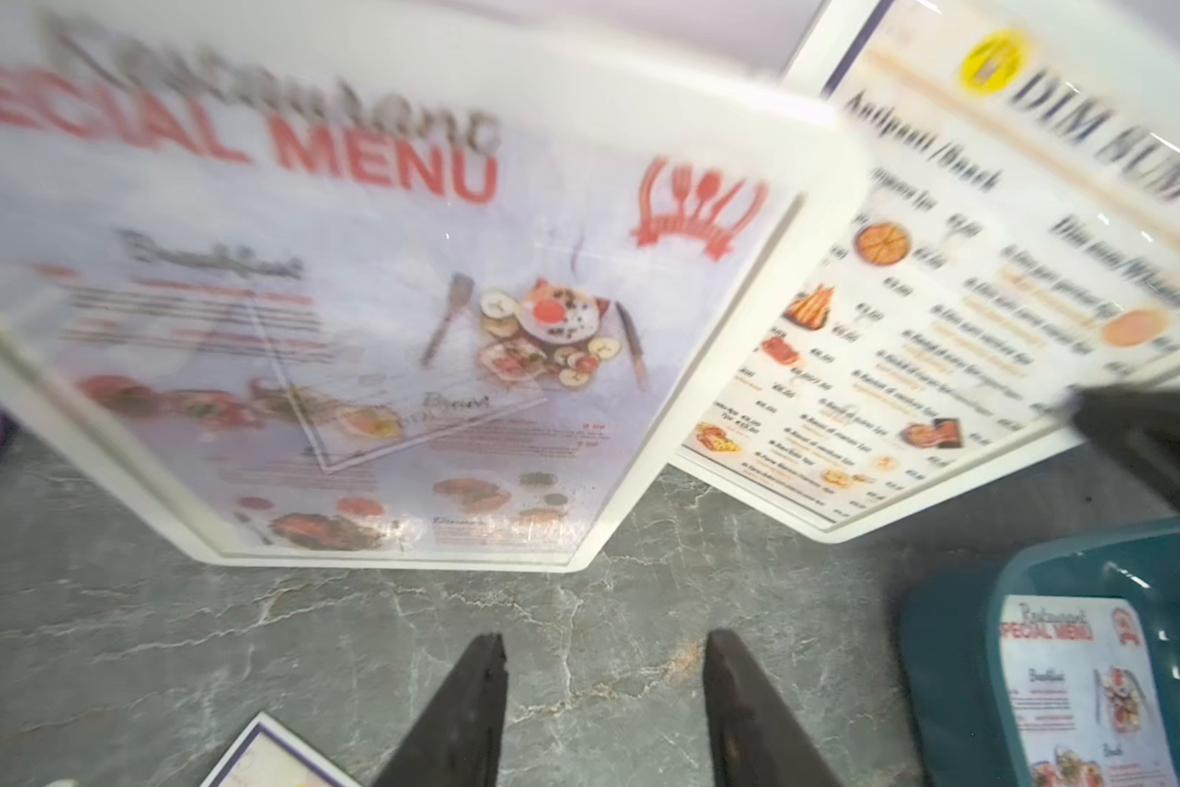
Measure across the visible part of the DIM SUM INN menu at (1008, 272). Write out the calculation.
Physical size: about 18.9 cm
Endpoints: (859, 515), (1122, 88)
Size in pixels = sqrt((1122 - 859)^2 + (515 - 88)^2) = 501 px
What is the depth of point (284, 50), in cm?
6.1
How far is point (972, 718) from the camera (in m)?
0.224
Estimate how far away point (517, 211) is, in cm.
8.0
